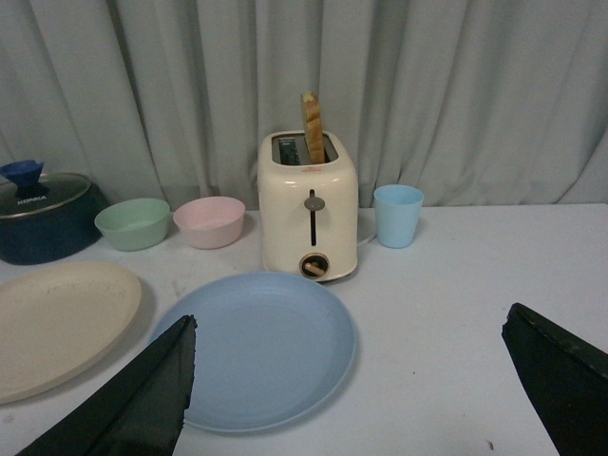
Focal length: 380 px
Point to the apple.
I don't see an apple.
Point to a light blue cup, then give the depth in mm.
(397, 215), 572 millimetres
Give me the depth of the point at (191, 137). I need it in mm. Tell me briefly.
Close to 614 millimetres.
